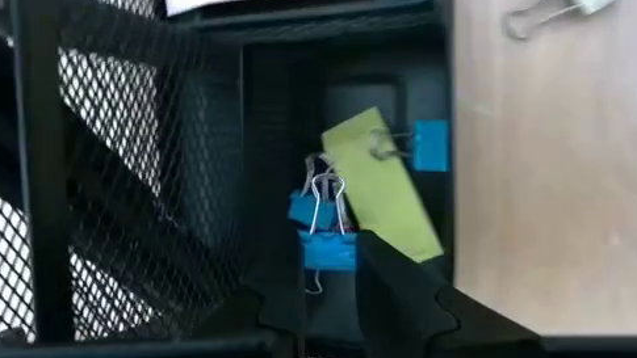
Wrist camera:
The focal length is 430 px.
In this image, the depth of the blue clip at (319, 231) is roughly 14 cm.
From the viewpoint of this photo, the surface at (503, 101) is 13 cm away.
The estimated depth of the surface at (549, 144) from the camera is 13 cm.
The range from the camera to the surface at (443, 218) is 14 cm.
